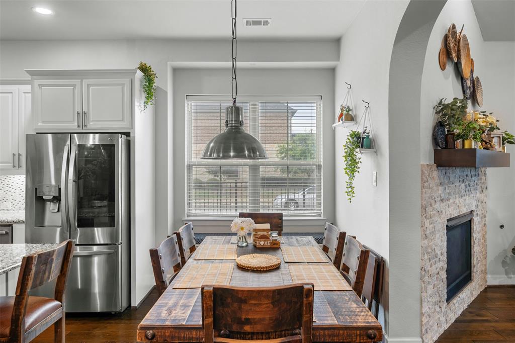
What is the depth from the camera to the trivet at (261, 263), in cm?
232.3
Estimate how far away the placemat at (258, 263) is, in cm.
232.3
